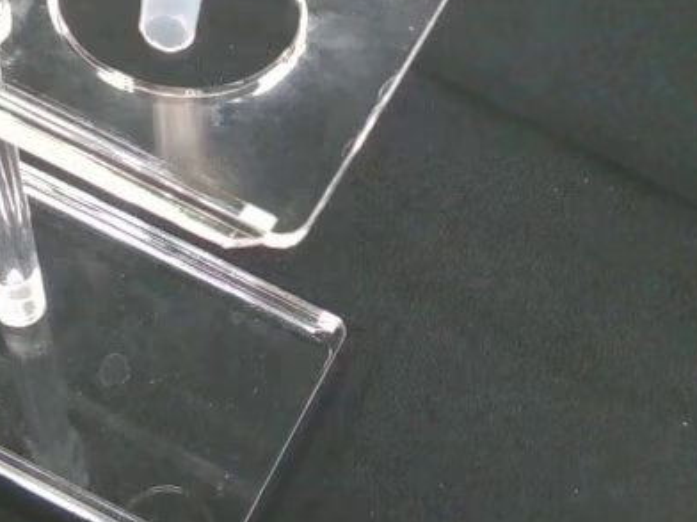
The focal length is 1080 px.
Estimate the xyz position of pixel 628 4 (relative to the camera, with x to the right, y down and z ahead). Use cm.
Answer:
(12.5, -11.5, 48.4)

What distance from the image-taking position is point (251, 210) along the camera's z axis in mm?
183

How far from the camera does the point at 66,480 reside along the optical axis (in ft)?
1.121

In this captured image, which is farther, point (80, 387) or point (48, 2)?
point (80, 387)

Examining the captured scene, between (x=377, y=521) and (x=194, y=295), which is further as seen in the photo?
(x=194, y=295)

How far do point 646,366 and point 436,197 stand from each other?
99mm

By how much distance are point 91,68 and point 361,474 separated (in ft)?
0.664

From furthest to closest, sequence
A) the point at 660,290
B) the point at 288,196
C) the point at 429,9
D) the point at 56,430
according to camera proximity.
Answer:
the point at 660,290 > the point at 56,430 > the point at 429,9 > the point at 288,196

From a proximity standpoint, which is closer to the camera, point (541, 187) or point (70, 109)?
point (70, 109)

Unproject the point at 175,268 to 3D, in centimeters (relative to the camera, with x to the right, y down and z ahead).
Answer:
(-6.1, 0.3, 38.3)

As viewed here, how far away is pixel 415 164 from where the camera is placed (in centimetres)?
42.3

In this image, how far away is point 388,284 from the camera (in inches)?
15.53

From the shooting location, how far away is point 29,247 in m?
0.327

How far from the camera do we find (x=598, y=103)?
452 millimetres

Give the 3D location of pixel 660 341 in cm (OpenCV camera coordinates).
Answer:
(11.5, 3.0, 40.1)

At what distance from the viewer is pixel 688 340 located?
403 millimetres

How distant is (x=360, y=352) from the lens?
37.9cm

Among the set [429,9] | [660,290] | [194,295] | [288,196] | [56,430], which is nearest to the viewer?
[288,196]

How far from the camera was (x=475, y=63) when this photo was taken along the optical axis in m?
0.453

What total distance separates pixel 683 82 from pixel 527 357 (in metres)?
0.158

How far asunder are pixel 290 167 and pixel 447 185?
23.8 cm

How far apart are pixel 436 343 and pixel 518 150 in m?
0.096

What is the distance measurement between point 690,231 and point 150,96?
0.957 ft
